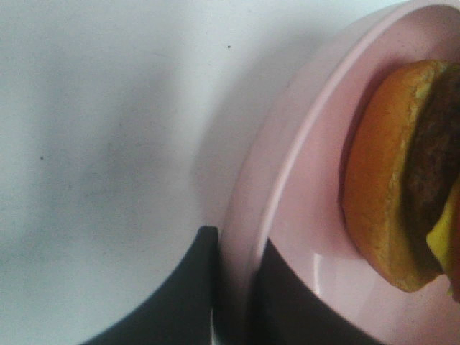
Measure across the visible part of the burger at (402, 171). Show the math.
Actual span ≈ 9.0 cm
Edge pixels: (392, 285), (413, 63)
Span in pixels = √((413 − 392)² + (285 − 63)²) = 223 px
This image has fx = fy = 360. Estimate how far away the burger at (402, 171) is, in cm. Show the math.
Distance from the camera = focal length × actual span ÷ span in pixels = 360 × 9.0 ÷ 223 = 14.5 cm
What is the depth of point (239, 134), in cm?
17.6
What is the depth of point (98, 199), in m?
0.140
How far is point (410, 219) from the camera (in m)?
0.138
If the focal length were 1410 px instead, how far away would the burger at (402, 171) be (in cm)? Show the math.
Distance from the camera = focal length × actual span ÷ span in pixels = 1410 × 9.0 ÷ 223 = 56.9 cm
